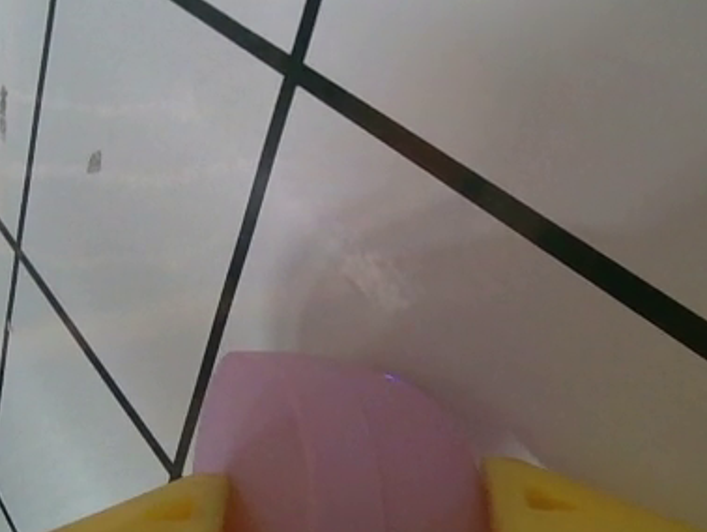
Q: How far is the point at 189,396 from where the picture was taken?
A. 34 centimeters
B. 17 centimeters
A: B
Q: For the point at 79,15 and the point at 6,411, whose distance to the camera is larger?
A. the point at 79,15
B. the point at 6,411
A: B
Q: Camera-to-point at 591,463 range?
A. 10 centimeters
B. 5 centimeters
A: A
